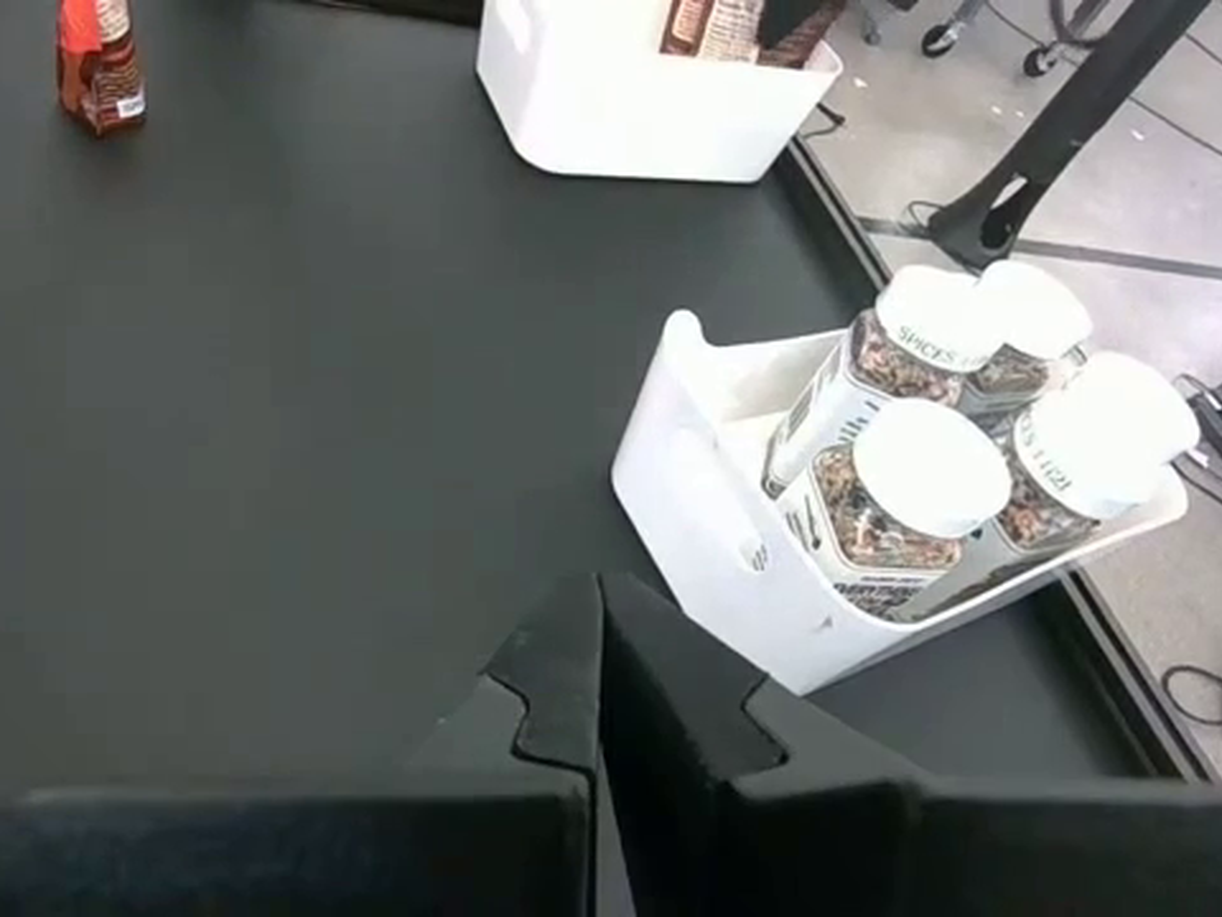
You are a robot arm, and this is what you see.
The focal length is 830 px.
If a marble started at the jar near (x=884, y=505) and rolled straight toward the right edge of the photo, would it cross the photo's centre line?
No

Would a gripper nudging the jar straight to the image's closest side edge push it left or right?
Right

